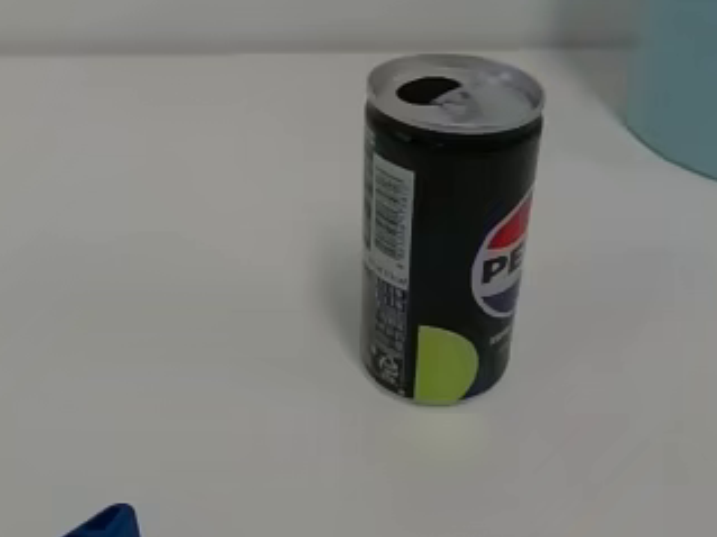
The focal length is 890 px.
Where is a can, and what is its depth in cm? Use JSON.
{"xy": [448, 167], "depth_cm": 24.5}
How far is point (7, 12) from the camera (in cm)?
49.2
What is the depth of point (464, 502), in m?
0.258
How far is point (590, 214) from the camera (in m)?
0.404
